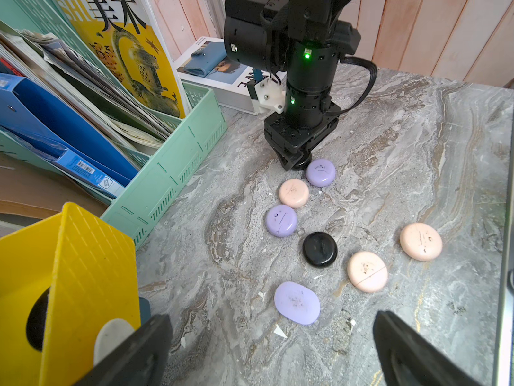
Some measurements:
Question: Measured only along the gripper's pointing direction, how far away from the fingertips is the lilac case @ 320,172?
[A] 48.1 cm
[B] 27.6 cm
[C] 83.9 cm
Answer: B

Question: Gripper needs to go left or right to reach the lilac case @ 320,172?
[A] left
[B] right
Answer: B

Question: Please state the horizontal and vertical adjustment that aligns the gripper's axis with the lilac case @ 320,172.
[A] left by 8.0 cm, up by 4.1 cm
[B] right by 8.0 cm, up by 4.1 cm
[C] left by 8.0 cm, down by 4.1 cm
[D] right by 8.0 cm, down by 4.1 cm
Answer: D

